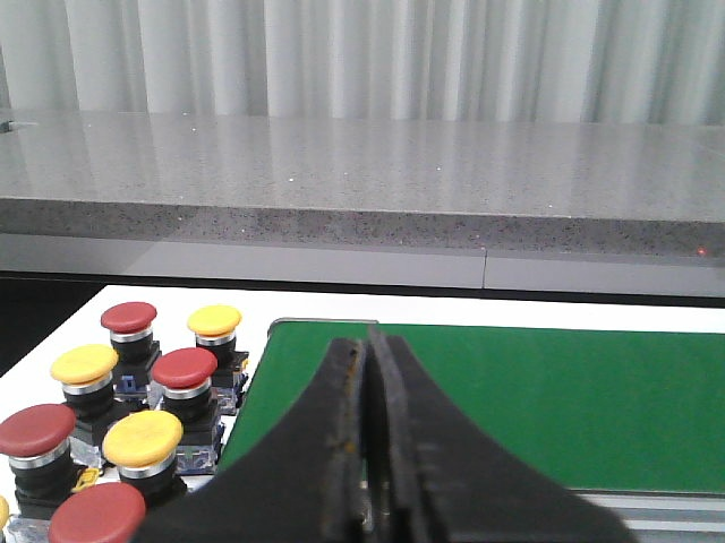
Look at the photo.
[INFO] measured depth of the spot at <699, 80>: 976 mm
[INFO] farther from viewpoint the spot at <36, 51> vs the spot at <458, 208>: the spot at <36, 51>
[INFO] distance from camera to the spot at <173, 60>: 1049 mm
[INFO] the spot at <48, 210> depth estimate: 589 mm
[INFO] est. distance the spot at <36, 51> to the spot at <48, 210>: 630 mm
